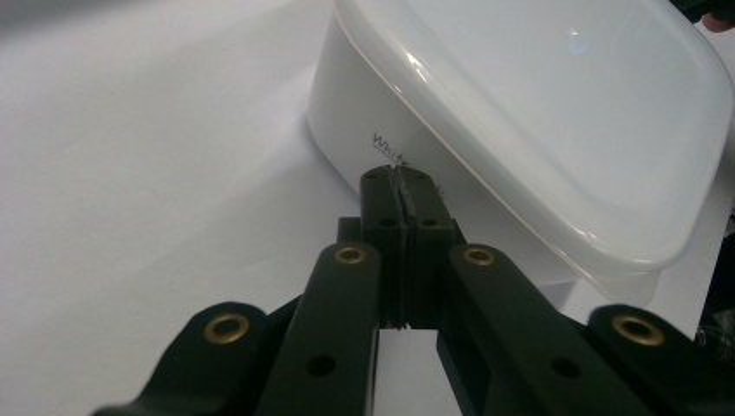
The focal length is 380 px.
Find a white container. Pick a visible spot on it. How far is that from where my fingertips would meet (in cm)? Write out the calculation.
Where the fingertips would meet: at (401, 214), depth ≈ 11.2 cm
White container: at (552, 103), depth ≈ 9.5 cm
Ahead = object depth - fingertip depth = 9.5 - 11.2 = -1.7 cm
Right of the fingertips ≈ 3.7 cm
Down from the fingertips ≈ -2.9 cm
Total distance = √(ahead² + right² + down²) = √((-1.7)² + 3.7² + (-2.9)²) = 5.0 cm
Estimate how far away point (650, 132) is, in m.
0.10
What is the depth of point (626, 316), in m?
0.06
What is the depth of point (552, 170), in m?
0.08
